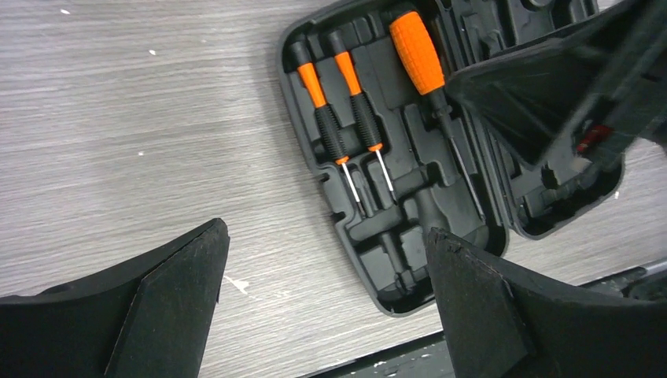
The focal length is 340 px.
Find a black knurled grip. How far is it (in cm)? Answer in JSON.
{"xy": [325, 117], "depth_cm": 25.4}
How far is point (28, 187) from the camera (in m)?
0.230
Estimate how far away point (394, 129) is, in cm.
27.3
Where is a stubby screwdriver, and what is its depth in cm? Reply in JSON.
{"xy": [364, 117], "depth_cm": 26.3}
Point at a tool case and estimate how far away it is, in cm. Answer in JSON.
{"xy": [533, 197], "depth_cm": 33.9}
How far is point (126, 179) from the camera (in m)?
0.247
